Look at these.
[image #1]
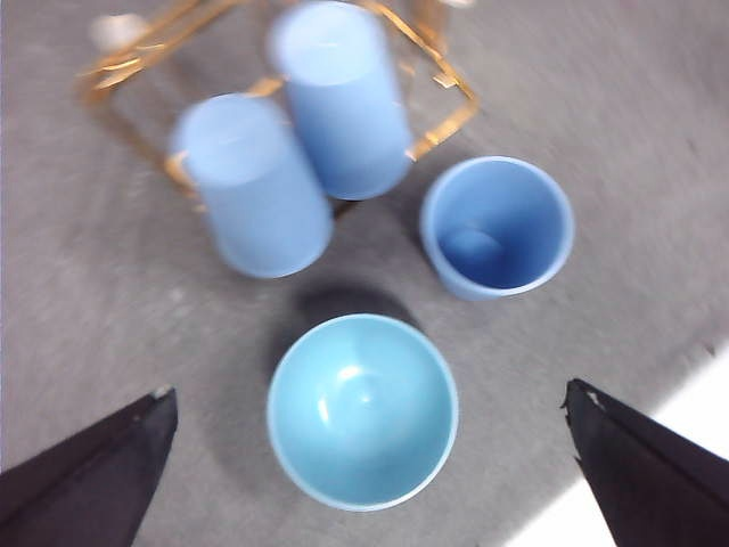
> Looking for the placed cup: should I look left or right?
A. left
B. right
B
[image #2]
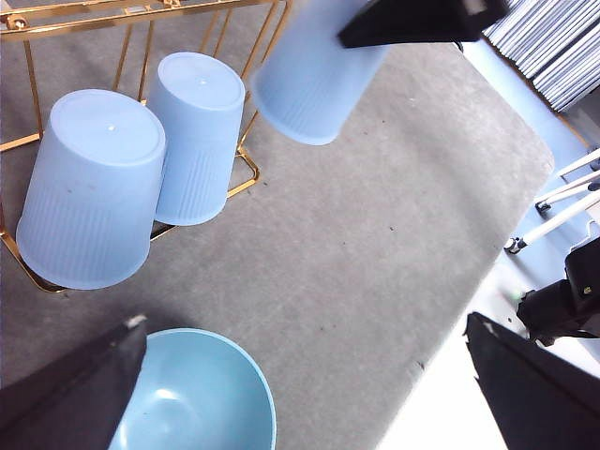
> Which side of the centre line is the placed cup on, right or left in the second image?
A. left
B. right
A
